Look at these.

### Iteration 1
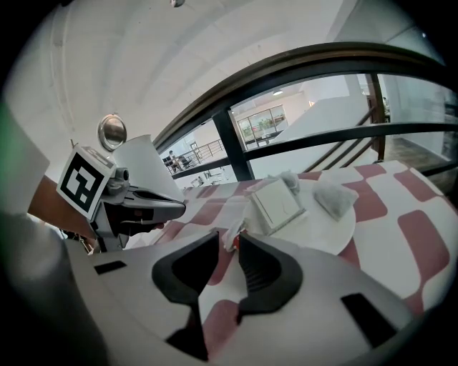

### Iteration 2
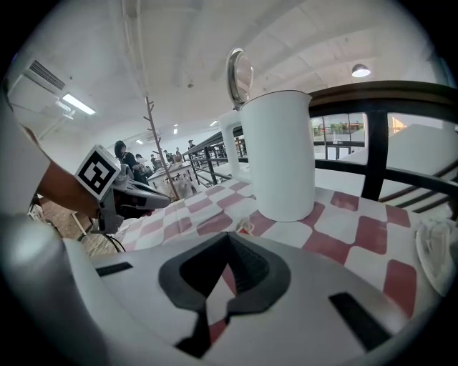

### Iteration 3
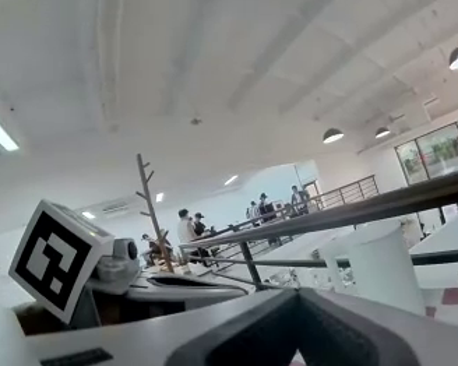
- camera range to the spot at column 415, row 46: 2742 mm
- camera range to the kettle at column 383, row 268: 322 mm
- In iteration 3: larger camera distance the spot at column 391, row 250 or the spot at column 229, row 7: the spot at column 229, row 7
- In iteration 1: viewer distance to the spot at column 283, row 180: 143 mm
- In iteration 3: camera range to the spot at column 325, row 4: 2378 mm
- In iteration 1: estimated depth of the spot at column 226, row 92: 250 mm
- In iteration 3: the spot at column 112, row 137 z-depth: 4288 mm
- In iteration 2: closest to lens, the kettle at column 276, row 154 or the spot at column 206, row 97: the kettle at column 276, row 154
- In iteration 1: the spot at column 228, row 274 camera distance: 99 mm
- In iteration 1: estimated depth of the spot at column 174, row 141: 448 mm
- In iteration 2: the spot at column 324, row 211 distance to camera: 184 mm
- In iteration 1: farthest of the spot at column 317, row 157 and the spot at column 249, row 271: the spot at column 317, row 157
